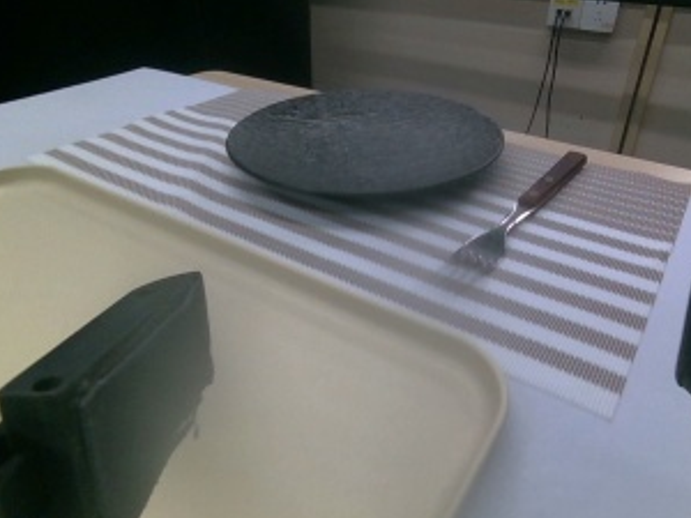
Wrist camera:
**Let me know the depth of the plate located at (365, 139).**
about 40.5 cm

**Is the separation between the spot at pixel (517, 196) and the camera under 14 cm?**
no

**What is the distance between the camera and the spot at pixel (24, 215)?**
about 33.5 cm

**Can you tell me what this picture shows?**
A table set with a dark round plate and a brown-handled fork on a striped placemat, with a cream tray in front and dark gripper fingers at the edges of the view.

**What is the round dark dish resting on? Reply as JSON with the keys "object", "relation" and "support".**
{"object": "round dark plate", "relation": "on", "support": "striped placemat"}

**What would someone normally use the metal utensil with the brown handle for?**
Picking up and eating food

